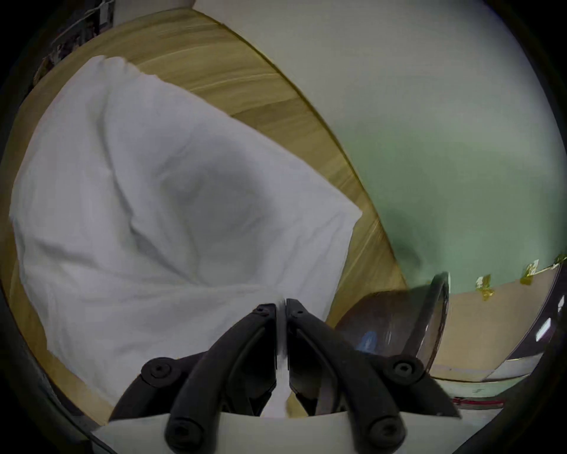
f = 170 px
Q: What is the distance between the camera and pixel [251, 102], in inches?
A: about 8.3 inches
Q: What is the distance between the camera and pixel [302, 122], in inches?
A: about 10.1 inches
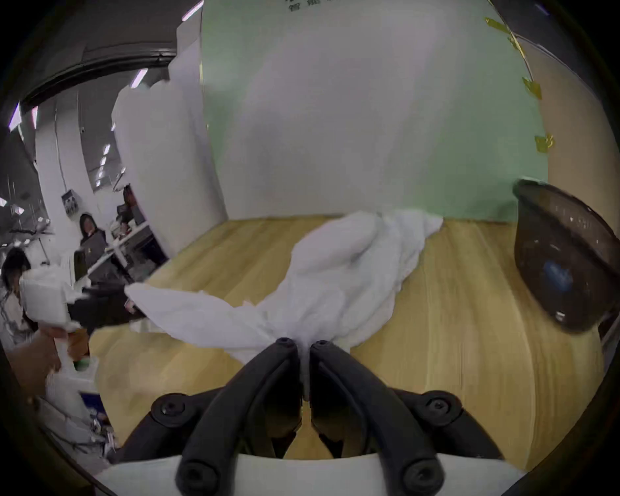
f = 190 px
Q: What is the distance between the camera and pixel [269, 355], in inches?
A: about 2.9 inches
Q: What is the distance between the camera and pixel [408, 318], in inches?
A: about 8.5 inches
